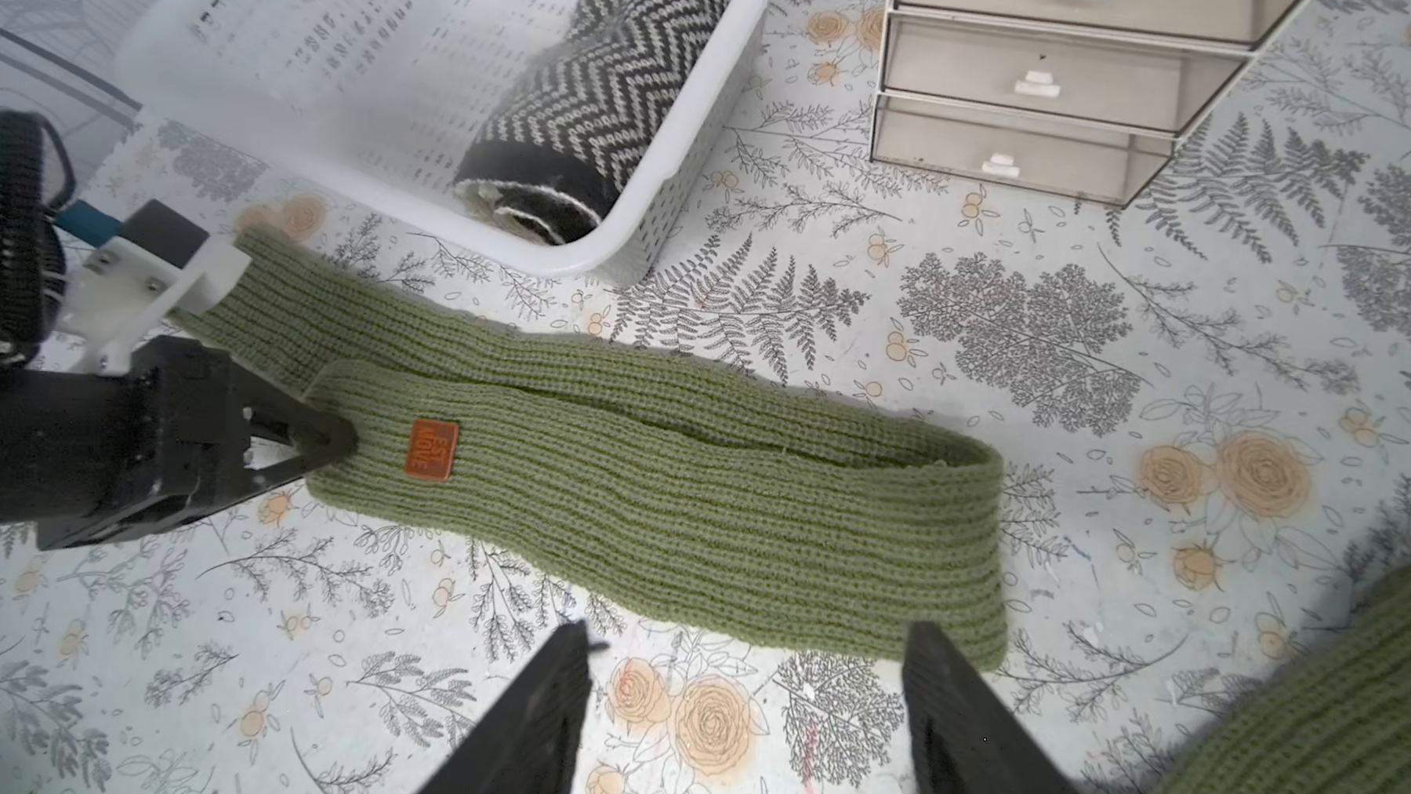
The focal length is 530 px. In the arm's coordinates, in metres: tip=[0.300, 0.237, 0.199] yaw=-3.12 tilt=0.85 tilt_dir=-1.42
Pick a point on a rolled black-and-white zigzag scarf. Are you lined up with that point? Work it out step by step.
Rolled black-and-white zigzag scarf: at (618, 68)
Where the gripper would land, going straight down: (800, 605)
Offset right in the picture: about -0.076 m
Offset up in the picture: about 0.224 m
Picture right, in the arm's axes = (cos(yaw), sin(yaw)) = (cos(-3.12), sin(-3.12)) = (-1.000, -0.022)
Picture up, in the arm's axes = (-sin(yaw), cos(yaw)) = (0.022, -1.000)
Move = offset right * picture right + offset up * picture up = -0.076 * (-1.000, -0.022) + 0.224 * (0.022, -1.000) = (0.081, -0.222) m
New position = tip + move = (0.300, 0.237) + (0.081, -0.222) = (0.381, 0.015) m
Length of the move = sqrt(0.081^2 + (-0.222)^2) = 0.236 m
Lined up (within 0.02 m)? 0.236 >= 0.02, so no
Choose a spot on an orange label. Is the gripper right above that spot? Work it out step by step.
Orange label: at (429, 450)
Where the gripper would land, going straight down: (800, 605)
Offset right in the picture: about -0.219 m
Offset up in the picture: about 0.076 m
Picture right, in the arm's axes = (cos(yaw), sin(yaw)) = (cos(-3.12), sin(-3.12)) = (-1.000, -0.022)
Picture up, in the arm's axes = (-sin(yaw), cos(yaw)) = (0.022, -1.000)
Move = offset right * picture right + offset up * picture up = -0.219 * (-1.000, -0.022) + 0.076 * (0.022, -1.000) = (0.221, -0.071) m
New position = tip + move = (0.300, 0.237) + (0.221, -0.071) = (0.521, 0.166) m
Length of the move = sqrt(0.221^2 + (-0.071)^2) = 0.232 m
Lined up (within 0.02 m)? 0.232 >= 0.02, so no
